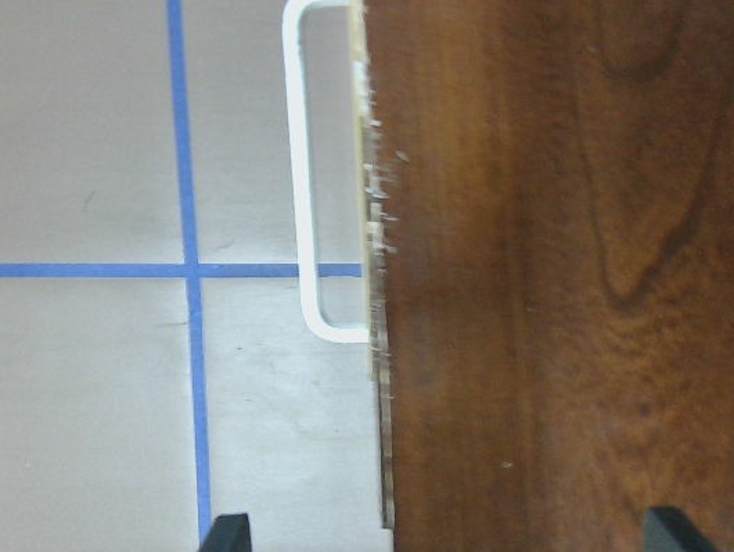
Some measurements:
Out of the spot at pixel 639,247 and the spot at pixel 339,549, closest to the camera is the spot at pixel 639,247.
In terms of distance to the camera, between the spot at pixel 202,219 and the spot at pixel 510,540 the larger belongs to the spot at pixel 202,219.
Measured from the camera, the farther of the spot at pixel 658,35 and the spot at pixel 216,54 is the spot at pixel 216,54.
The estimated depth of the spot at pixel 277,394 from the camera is 47.5 cm.
